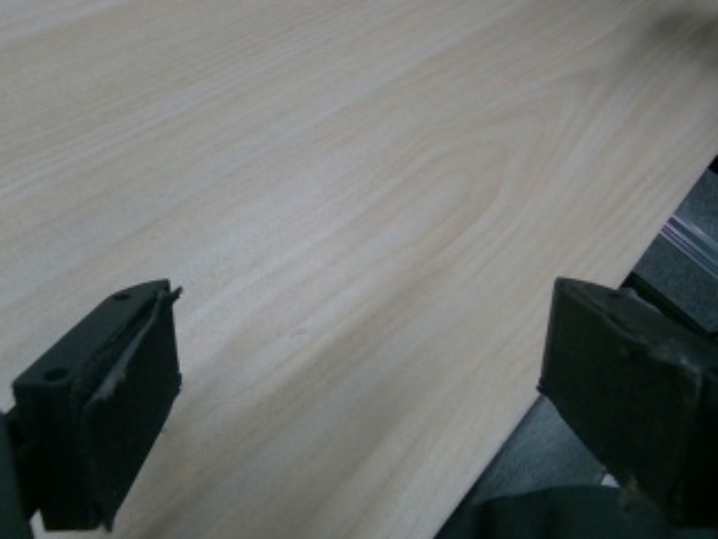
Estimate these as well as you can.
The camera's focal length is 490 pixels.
Q: When you look at this photo, can you tell me which of the two, pixel (685, 70) or pixel (452, 212), is positioned farther away from the camera that took it?
A) pixel (685, 70) B) pixel (452, 212)
A: A
Q: From where the camera is, is pixel (232, 203) the more distant one compared to pixel (454, 70)?
A) No B) Yes
A: A
Q: Where along the depth axis is pixel (537, 322), counting from the camera?
A) 6.2 inches B) 4.2 inches C) 9.1 inches
A: A
Q: Please tell me the depth of pixel (416, 297) as seen from the camera.
A) 3.3 inches B) 5.8 inches C) 1.0 inches D) 1.8 inches
A: B
